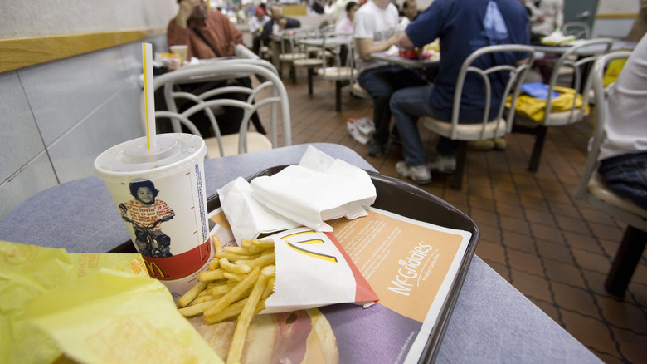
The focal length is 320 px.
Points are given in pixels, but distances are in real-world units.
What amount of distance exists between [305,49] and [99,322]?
7.65 m

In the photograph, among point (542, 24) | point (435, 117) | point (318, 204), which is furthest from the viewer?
point (542, 24)

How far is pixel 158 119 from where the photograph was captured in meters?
1.99

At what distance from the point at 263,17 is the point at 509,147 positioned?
7733 mm

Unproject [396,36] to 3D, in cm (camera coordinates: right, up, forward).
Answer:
(83, 166, 366)

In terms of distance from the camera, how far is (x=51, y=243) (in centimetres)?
62

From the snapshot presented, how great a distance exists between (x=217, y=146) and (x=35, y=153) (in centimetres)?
92

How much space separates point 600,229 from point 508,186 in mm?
717

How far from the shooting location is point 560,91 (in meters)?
2.78

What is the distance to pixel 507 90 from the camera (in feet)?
7.73

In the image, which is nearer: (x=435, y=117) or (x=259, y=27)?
(x=435, y=117)

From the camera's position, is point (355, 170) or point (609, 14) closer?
point (355, 170)

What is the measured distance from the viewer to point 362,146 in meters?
3.70

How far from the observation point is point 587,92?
2564mm

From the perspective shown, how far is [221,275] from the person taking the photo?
0.49 m

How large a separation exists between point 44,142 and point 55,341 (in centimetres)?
122

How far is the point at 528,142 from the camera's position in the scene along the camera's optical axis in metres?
3.70

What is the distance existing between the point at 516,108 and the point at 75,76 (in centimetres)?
309

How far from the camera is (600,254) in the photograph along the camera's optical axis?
1.97 metres

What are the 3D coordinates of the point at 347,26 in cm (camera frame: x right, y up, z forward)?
(45, 296, 607)

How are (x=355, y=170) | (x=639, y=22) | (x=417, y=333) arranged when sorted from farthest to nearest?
(x=639, y=22)
(x=355, y=170)
(x=417, y=333)

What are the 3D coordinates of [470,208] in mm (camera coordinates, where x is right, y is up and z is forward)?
(1152, -204, 2496)

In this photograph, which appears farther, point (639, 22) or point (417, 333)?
point (639, 22)
